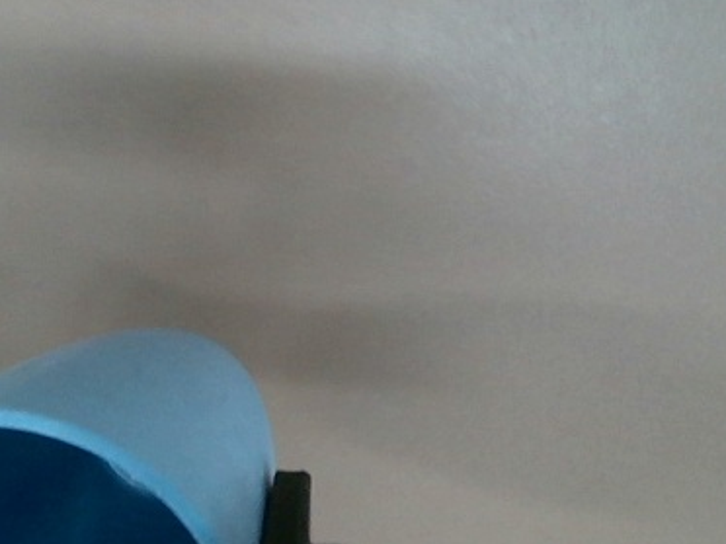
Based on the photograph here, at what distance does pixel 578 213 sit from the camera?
0.822ft

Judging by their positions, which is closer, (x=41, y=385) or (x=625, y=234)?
(x=41, y=385)

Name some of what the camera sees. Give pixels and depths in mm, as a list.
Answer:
- cup (38, 507): 179 mm

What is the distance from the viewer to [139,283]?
25.6 centimetres

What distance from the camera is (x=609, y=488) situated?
0.28 m

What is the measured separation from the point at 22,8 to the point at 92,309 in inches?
4.02

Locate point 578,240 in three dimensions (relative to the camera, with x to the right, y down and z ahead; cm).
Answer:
(7.0, -1.0, 25.3)

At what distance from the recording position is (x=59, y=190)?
247 mm

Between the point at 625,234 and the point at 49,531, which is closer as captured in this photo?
the point at 49,531

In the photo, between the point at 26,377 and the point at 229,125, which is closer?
the point at 26,377

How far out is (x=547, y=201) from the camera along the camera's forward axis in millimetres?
249

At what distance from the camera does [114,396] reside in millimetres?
132

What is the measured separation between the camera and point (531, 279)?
25.6 centimetres

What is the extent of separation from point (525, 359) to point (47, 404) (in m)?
0.18

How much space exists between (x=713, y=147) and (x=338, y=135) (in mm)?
119

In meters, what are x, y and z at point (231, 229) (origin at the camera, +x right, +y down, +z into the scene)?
(-0.044, -0.014, 0.251)

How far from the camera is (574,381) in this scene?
0.869 ft
